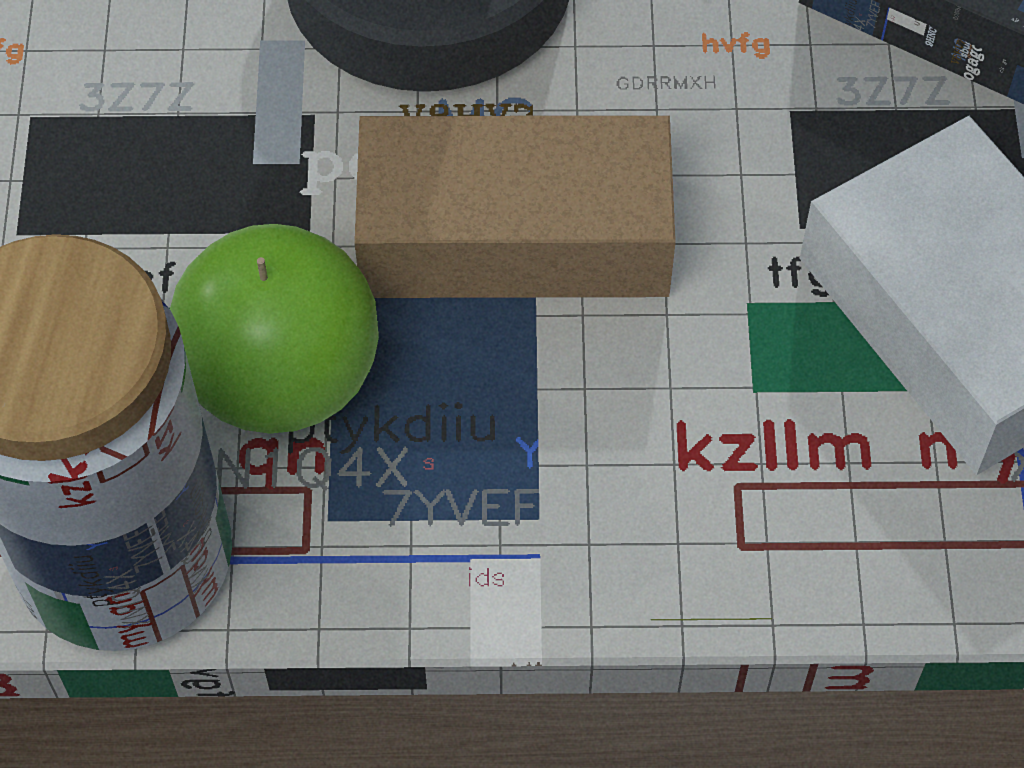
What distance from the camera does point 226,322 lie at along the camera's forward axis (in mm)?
719

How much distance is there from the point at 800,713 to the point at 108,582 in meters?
0.90

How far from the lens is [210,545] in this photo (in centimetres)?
70.7

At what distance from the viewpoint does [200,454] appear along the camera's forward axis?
2.196 ft

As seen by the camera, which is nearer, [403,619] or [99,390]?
[99,390]

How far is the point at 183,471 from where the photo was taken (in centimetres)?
65.7

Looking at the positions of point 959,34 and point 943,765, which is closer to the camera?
point 959,34

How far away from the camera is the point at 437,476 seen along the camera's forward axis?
76.0cm

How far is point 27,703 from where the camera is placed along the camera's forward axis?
1511 mm

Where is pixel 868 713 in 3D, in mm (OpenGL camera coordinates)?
(239, -221, -1507)

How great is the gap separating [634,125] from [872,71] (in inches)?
4.42

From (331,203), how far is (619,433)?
0.14 metres

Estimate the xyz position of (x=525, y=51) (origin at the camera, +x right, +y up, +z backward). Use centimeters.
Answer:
(0.5, 12.4, -83.4)

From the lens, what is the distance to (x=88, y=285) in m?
0.62

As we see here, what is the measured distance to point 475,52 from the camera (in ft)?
2.68

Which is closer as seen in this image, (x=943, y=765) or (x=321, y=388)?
(x=321, y=388)

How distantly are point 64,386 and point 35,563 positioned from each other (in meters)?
0.08
